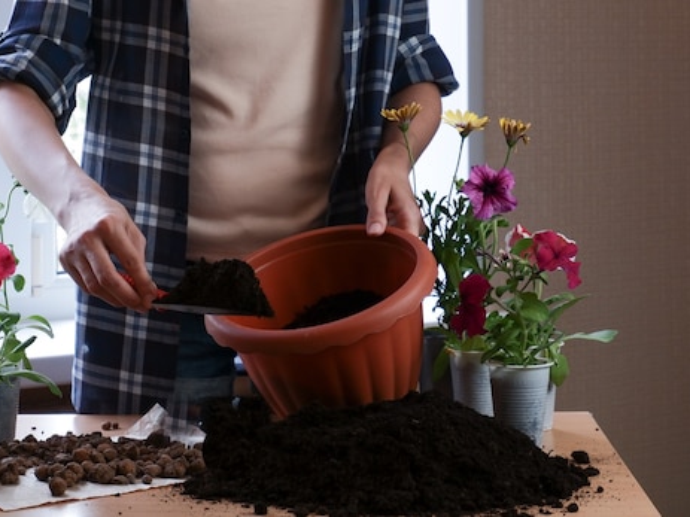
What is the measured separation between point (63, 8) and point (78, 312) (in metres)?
0.38

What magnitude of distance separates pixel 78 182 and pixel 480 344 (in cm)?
46

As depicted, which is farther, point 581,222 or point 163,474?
point 581,222

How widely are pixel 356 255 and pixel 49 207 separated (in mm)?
331

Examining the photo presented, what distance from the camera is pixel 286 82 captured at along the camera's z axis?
59.8 inches

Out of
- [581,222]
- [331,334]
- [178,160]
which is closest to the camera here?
[331,334]

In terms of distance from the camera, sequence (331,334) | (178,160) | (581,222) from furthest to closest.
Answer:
(581,222) > (178,160) > (331,334)

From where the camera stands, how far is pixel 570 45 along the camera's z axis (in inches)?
96.7

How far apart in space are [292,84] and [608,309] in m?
1.21

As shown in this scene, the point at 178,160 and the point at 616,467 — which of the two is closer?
the point at 616,467

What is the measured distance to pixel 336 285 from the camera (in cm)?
139

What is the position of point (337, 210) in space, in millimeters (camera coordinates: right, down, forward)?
(-9, -60, 1577)

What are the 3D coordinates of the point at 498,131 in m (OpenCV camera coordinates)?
(0.29, -0.24, 2.41)

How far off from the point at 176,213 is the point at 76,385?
0.87 ft

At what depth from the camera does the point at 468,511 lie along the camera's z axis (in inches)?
43.4

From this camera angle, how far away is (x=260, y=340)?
1.19 meters

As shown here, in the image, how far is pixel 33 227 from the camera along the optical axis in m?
2.45

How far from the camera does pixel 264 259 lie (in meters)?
1.36

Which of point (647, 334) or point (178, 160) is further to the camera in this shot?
point (647, 334)

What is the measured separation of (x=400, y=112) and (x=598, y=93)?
1164 millimetres

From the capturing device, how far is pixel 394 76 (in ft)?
5.45

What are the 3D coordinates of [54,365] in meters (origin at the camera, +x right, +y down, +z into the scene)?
(-0.50, 0.18, 2.16)

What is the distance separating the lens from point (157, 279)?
4.92ft
